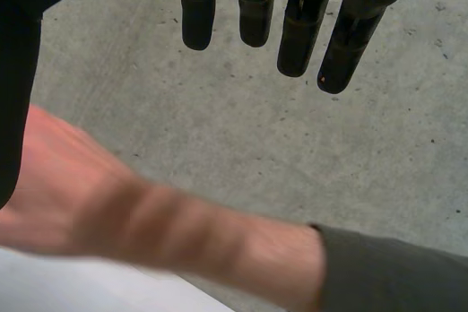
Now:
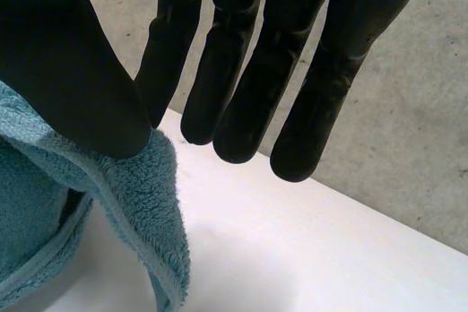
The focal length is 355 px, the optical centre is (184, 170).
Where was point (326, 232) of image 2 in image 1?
[133, 308]
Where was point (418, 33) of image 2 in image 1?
[217, 151]
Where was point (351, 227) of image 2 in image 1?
[156, 299]
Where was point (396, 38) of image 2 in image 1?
[203, 152]
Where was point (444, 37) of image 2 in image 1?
[232, 158]
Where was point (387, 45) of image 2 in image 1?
[197, 155]
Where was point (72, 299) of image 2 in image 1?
out of view
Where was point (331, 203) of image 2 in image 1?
[146, 276]
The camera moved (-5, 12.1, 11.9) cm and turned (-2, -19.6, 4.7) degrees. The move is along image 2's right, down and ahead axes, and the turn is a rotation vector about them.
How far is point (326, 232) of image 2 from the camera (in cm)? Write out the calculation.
Match in image 1: (133, 308)
Lens distortion: small
Without the rotation = (133, 308) rotated by (2, 19.6, -4.7) degrees = (267, 294)
Disparity in y = 294 - 232 = 62 px
Pixels from centre = 294 - 170 = 124 px
Depth = (focal length * move down - pixels from centre * move ahead) / disparity = (355 * 12.1 - 124 * 11.9) / 62 = (4295.5 - 1475.6) / 62 = 2819.9 / 62 = 45.5 cm
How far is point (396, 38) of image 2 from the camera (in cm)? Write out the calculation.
Match in image 1: (203, 152)
Lens distortion: small
Without the rotation = (203, 152) rotated by (2, 19.6, -4.7) degrees = (330, 131)
Disparity in y = 131 - 38 = 93 px
Pixels from centre = 131 - 170 = -39 px
Depth = (focal length * move down - pixels from centre * move ahead) / disparity = (355 * 12.1 - (-39) * 11.9) / 93 = (4295.5 - (-464.1)) / 93 = 4759.6 / 93 = 51.2 cm
